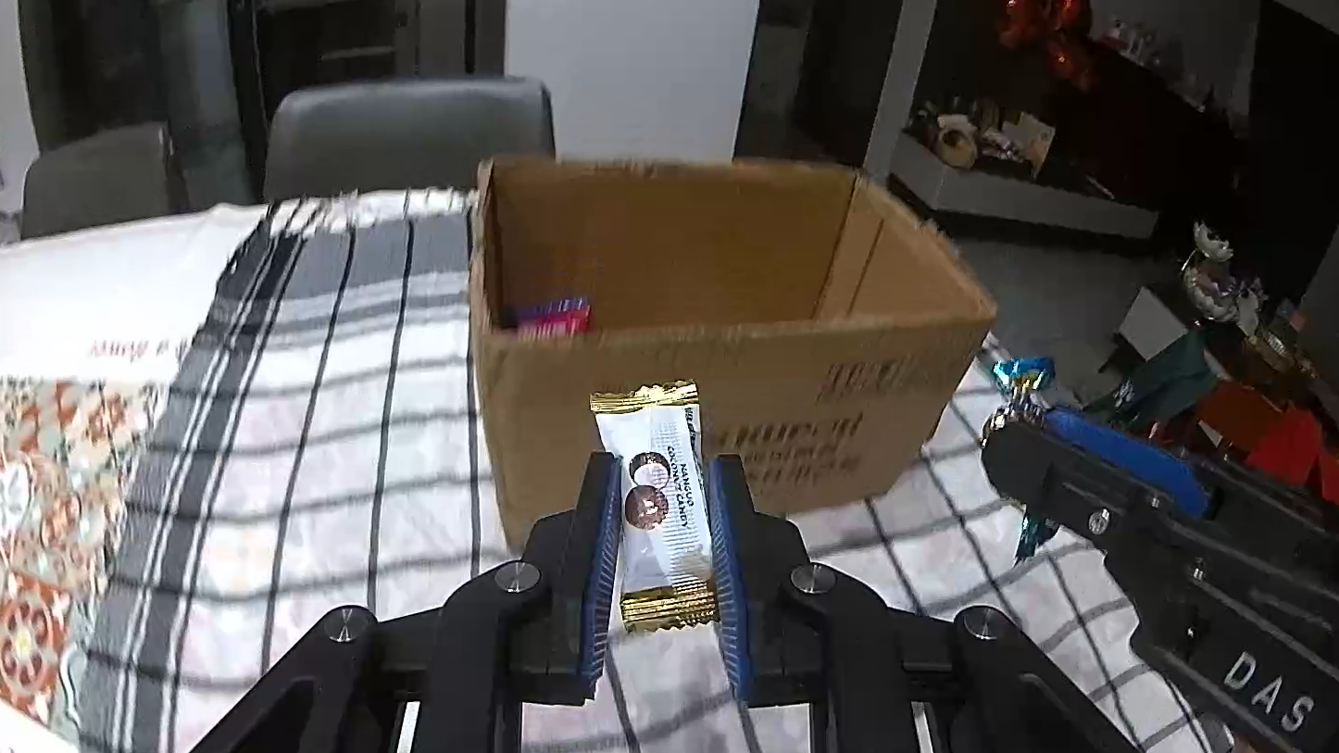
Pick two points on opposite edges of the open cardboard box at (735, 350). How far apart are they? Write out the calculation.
True size ≈ 18.5 cm
Edge pixels: (713, 162), (752, 493)
Size in the image = √((752 − 713)² + (493 − 162)²) = 333 px
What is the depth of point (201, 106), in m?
1.113
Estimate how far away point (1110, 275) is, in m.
2.388
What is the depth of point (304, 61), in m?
2.576
